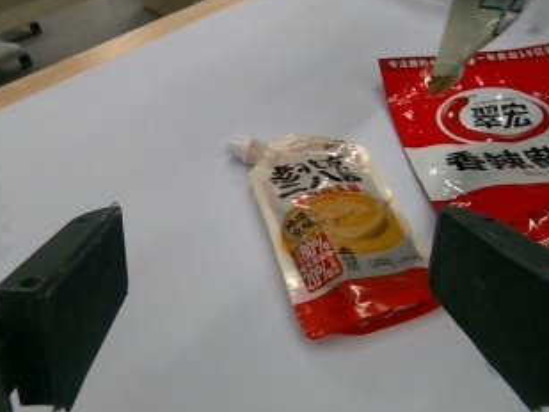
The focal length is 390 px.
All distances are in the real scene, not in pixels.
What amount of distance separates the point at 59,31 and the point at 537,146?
6.956ft

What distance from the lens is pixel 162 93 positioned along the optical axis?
365mm

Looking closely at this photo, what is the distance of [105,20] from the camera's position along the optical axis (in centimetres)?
186.0

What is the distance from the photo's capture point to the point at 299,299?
0.21m

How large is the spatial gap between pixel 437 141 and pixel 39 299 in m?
0.30

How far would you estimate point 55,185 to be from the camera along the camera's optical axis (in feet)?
0.94

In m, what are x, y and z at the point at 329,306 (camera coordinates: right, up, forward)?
(0.028, -0.053, 0.206)

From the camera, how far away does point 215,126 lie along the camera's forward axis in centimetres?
32.9

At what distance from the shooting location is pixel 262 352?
8.00 inches

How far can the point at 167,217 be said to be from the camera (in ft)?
0.86

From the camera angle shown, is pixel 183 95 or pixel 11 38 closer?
pixel 183 95

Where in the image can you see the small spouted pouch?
(336,231)

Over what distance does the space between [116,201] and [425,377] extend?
0.731 ft

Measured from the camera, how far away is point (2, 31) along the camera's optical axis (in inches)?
44.69

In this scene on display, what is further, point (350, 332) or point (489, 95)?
point (489, 95)

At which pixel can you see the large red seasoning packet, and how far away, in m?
(523, 142), 0.299 m

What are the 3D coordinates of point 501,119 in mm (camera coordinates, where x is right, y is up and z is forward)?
(176, 67, 317)

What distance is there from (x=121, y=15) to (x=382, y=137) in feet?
6.61
